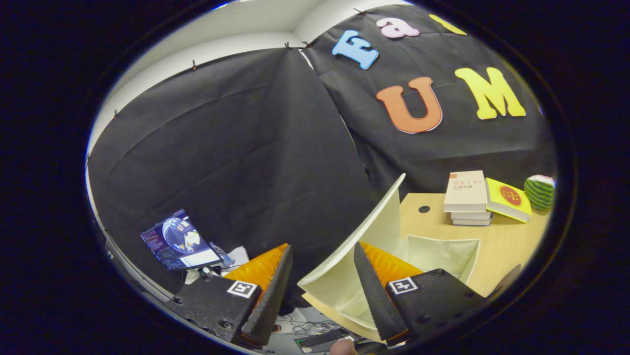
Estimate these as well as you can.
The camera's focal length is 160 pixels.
- How far from the camera would you say the spot at (288, 109) is?
A: 15.9 in
B: 59.7 in
C: 116.0 in
D: 30.8 in
- D
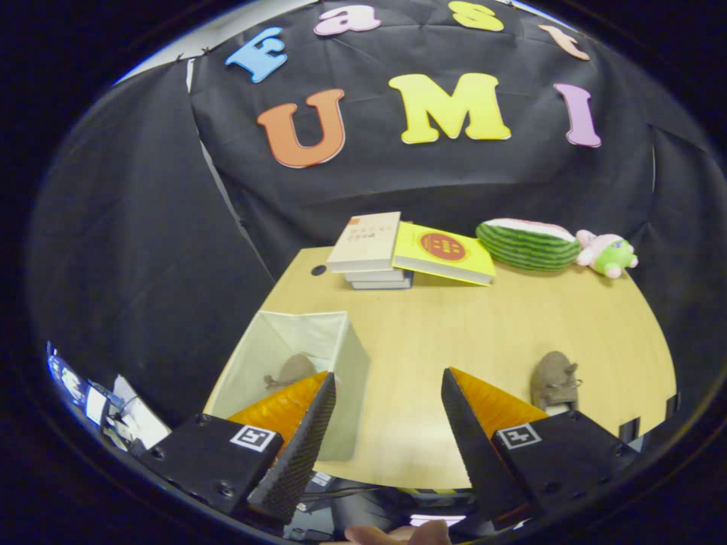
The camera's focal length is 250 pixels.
- How far from the camera would you say the spot at (226, 182) is?
A: 51.0 in
B: 23.6 in
C: 74.9 in
D: 34.7 in
- D
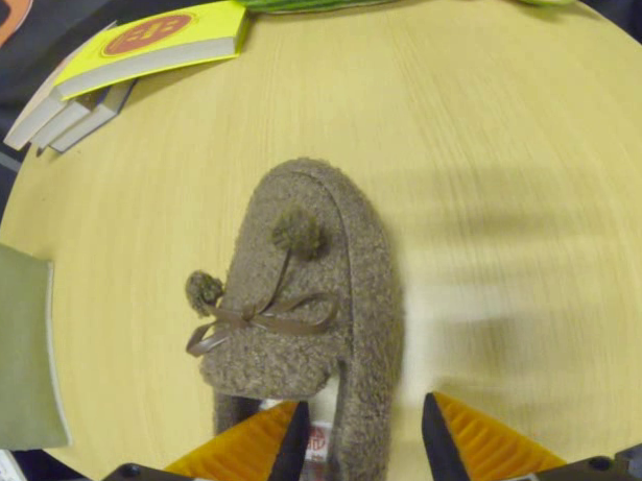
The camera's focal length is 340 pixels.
- How far from the camera would you say the spot at (421, 144) is?
A: 8.6 in
B: 4.1 in
C: 1.9 in
- A
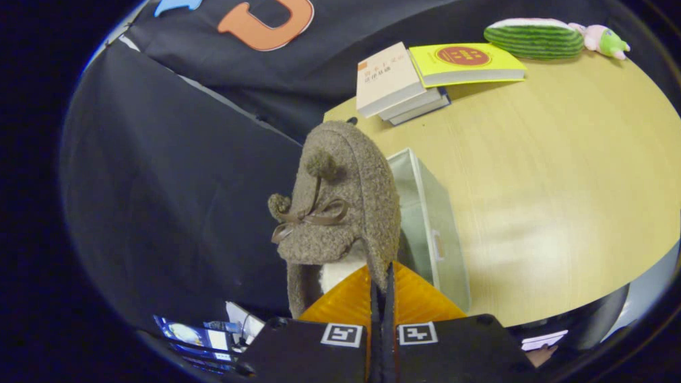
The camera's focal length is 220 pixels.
- How far from the camera would you say the spot at (434, 90) is?
A: 3.4 in
B: 1.6 in
C: 7.3 in
D: 15.6 in
- D
